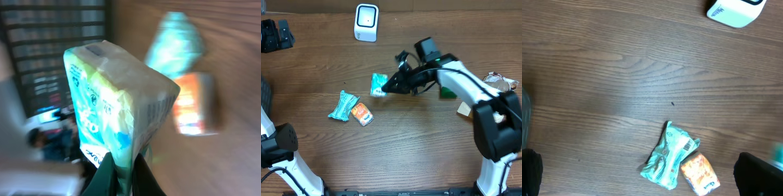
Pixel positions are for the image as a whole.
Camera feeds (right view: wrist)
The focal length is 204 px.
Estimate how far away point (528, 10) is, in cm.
38.8
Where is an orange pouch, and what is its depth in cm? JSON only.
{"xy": [701, 175], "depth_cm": 40.1}
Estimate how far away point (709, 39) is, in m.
0.44
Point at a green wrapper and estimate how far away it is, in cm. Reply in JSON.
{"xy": [669, 158], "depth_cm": 39.1}
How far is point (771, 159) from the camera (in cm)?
45.4
